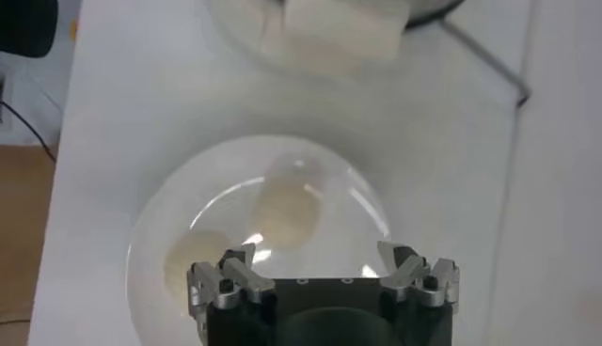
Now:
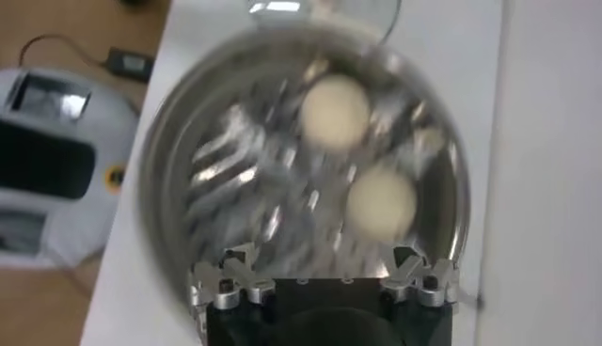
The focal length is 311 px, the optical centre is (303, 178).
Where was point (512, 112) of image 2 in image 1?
out of view
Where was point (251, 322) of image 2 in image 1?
on the gripper
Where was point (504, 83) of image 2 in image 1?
out of view
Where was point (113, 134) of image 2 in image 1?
out of view
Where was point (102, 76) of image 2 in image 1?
out of view
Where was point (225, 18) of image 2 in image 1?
out of view
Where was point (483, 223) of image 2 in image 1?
[530, 25]
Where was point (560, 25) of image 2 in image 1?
out of view
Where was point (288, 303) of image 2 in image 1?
on the gripper
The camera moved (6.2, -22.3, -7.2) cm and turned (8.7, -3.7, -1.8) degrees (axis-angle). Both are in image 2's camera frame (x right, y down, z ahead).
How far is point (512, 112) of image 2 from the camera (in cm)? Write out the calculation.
In image 1: out of view, so can't triangulate
Estimated depth ≈ 55.6 cm
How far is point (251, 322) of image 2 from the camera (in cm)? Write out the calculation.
In image 1: it moves with the camera, so can't triangulate
Estimated depth ≈ 13.8 cm
